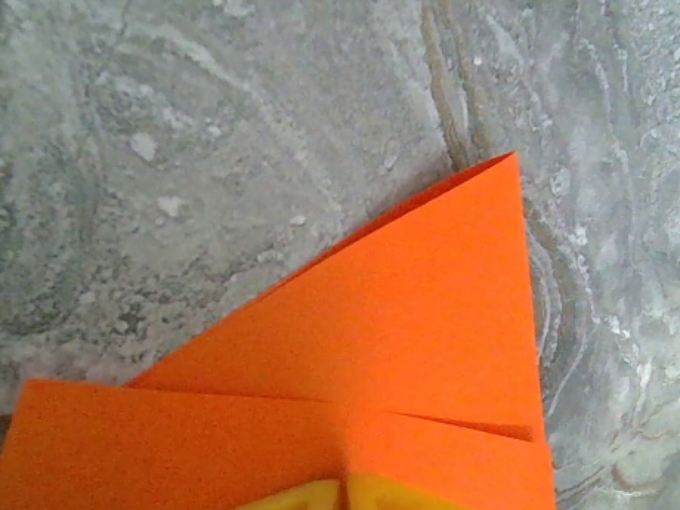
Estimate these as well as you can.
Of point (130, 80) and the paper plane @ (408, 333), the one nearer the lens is point (130, 80).
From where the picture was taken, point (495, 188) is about 9.4 centimetres away.
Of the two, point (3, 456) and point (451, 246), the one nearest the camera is point (3, 456).
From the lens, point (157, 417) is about 6.4 centimetres away.
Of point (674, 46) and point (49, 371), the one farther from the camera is point (674, 46).
